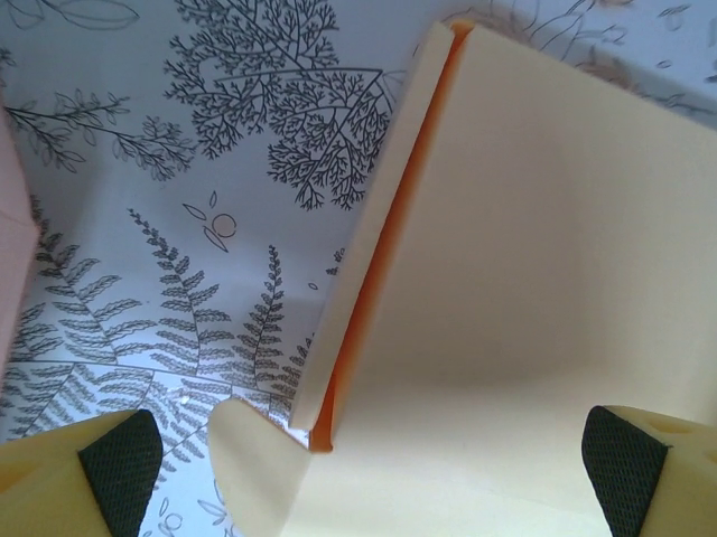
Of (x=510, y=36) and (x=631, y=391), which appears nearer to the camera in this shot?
(x=631, y=391)

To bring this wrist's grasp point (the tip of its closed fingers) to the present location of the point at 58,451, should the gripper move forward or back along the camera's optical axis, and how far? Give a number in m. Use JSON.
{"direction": "back", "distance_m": 0.022}

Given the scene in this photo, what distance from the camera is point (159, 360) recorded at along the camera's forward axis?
0.460 ft

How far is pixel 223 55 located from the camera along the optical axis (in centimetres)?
12.8

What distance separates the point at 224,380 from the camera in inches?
5.66

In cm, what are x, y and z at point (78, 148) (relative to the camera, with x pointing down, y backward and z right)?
(-3.6, -12.7, -8.4)

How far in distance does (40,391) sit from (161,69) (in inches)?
4.22

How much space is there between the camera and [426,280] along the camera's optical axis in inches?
4.03

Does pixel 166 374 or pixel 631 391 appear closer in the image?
pixel 631 391

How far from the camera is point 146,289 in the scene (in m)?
0.136

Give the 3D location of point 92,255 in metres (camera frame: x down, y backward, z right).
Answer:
(-0.004, -0.133, -0.083)

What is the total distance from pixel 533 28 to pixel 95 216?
0.148 m

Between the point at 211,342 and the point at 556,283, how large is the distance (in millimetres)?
105

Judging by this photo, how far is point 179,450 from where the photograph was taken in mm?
146

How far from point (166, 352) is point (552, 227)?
0.121 metres

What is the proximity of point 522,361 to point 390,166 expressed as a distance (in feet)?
0.191

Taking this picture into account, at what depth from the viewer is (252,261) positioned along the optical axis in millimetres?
139

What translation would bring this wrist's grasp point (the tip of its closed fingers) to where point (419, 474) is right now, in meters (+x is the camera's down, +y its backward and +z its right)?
(0.019, -0.018, 0.013)

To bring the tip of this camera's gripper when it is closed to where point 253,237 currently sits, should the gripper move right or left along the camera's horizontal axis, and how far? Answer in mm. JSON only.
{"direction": "left", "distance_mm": 36}

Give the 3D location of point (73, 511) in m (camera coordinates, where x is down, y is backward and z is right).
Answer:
(0.039, -0.069, -0.046)

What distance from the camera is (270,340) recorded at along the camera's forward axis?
0.143m

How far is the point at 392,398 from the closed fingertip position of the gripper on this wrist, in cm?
1.4

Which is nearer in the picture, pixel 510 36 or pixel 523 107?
pixel 523 107

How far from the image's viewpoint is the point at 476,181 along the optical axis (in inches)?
3.95

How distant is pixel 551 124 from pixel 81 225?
134mm
